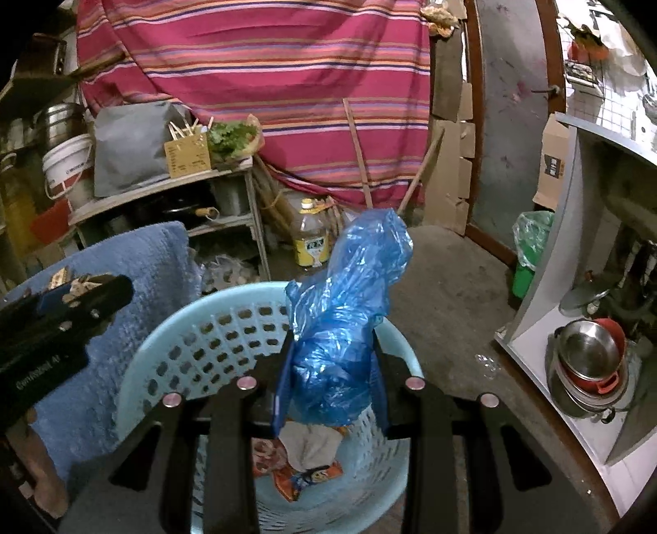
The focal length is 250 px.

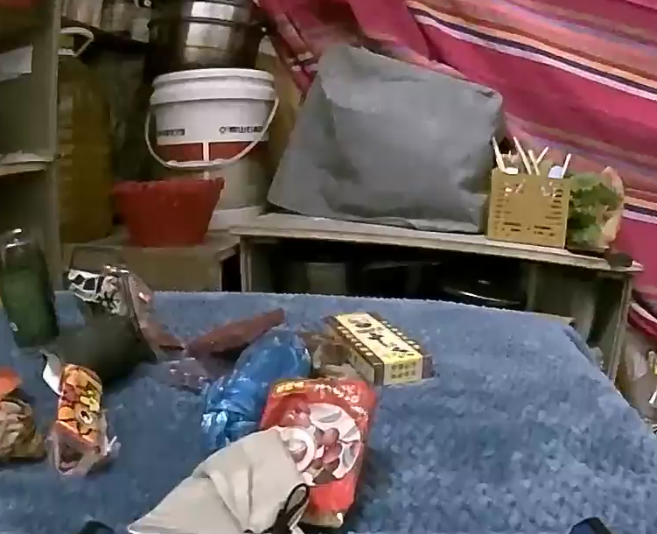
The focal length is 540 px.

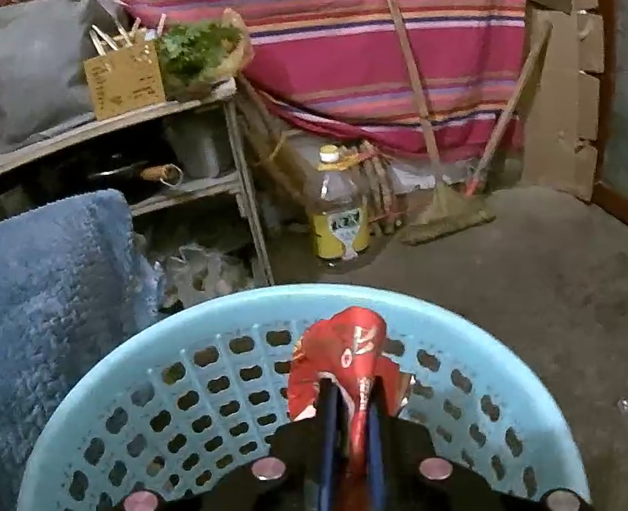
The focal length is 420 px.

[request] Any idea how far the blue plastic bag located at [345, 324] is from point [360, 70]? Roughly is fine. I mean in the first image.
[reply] 137 cm
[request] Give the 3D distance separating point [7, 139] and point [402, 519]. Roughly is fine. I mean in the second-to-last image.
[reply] 103 cm
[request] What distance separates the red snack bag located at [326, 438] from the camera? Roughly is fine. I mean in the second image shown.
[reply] 30 cm
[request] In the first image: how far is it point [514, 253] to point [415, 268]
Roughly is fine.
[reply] 59 cm
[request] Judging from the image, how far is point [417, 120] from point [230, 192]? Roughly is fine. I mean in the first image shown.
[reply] 107 cm
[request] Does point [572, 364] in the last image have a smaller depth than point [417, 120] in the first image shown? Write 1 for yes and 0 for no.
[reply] 1
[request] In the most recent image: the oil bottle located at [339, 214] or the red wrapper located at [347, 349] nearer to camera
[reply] The red wrapper
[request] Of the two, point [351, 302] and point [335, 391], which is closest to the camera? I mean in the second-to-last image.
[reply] Point [335, 391]
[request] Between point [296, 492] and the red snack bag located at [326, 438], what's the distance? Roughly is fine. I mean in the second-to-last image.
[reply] 6 cm
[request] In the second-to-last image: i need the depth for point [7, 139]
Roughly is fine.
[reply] 93 cm
